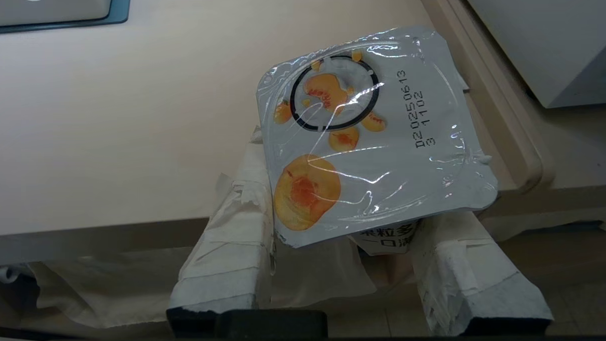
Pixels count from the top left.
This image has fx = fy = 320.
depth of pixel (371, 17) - 45.9 cm
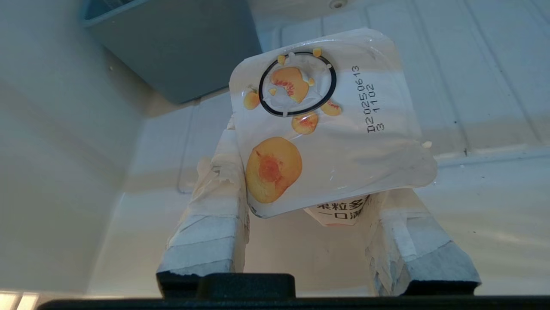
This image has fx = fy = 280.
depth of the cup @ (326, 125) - 9.4 cm
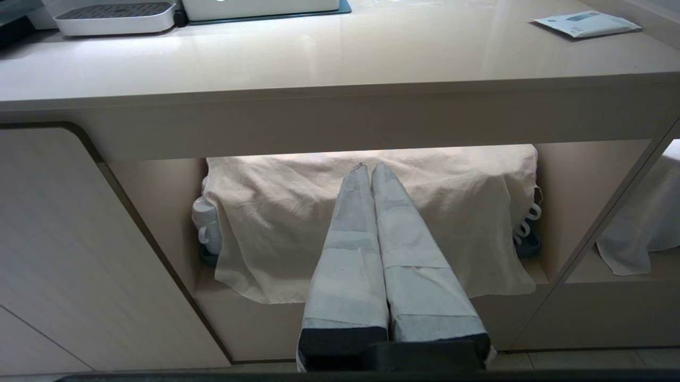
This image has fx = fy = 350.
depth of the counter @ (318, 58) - 47.9 cm
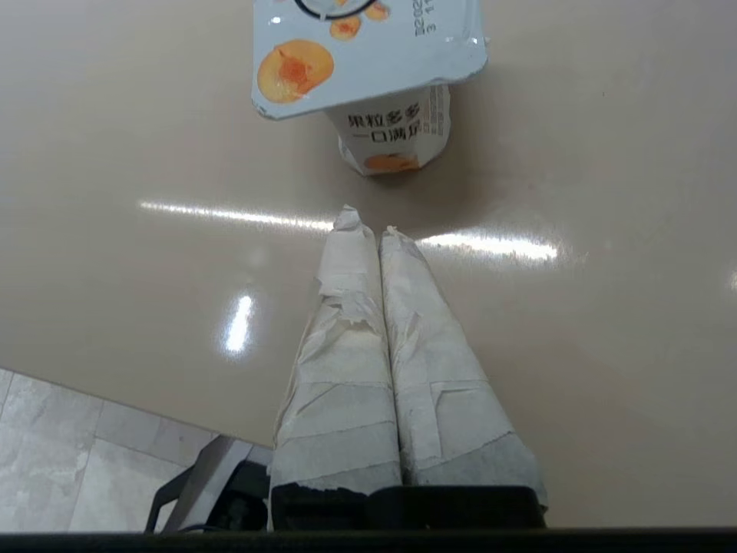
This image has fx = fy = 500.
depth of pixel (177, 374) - 18.2 cm
